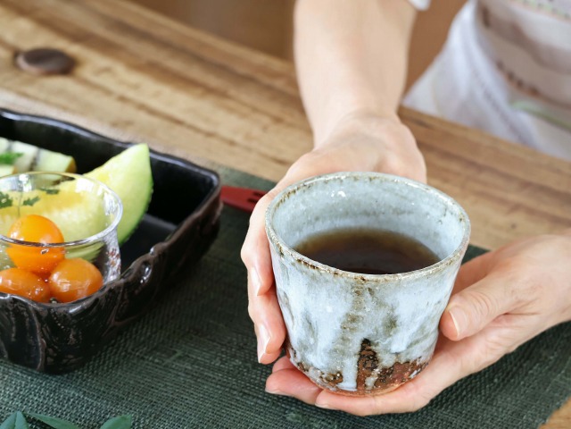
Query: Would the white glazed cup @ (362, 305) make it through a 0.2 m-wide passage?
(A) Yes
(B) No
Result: (A)
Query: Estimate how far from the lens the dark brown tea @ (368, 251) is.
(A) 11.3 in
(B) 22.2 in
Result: (B)
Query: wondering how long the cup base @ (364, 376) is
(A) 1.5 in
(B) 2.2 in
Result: (B)
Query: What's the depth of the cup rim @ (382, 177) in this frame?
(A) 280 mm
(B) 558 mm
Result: (B)
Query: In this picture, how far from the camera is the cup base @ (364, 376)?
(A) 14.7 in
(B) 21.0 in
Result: (B)
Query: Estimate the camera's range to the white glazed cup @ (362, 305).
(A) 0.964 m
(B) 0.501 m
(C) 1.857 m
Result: (B)
